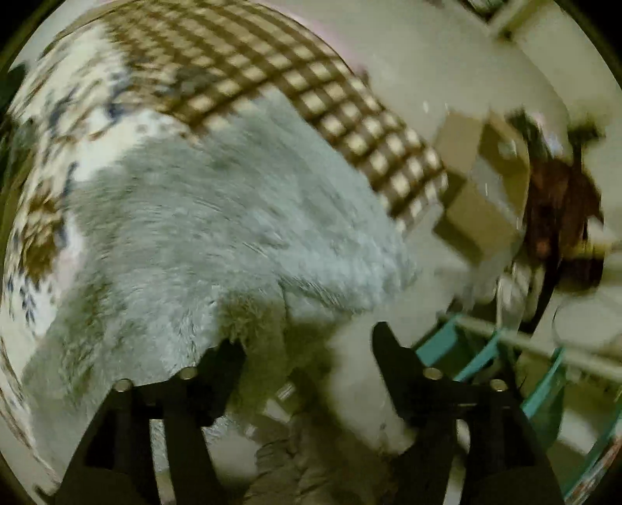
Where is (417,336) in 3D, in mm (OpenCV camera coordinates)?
(266, 177, 540)

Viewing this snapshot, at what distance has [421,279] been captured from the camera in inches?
21.19

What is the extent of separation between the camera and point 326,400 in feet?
1.73

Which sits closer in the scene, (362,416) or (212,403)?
(212,403)

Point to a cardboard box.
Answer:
(482, 194)

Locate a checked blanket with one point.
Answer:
[311, 97]

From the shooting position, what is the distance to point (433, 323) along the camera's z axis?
542 millimetres

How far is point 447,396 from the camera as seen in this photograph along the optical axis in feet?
0.20

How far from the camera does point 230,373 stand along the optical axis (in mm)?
83

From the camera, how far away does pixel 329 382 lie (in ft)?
1.73

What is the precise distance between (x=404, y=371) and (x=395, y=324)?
501mm

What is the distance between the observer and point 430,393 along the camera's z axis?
0.209 feet

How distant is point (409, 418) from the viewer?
0.06m

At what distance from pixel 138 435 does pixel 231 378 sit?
44 mm

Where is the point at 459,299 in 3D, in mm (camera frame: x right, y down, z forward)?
(392, 89, 542)

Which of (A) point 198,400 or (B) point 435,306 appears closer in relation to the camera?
(A) point 198,400

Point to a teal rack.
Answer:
(486, 350)

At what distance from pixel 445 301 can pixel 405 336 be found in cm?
13.8

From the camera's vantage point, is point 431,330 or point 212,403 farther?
point 431,330

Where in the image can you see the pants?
(218, 233)
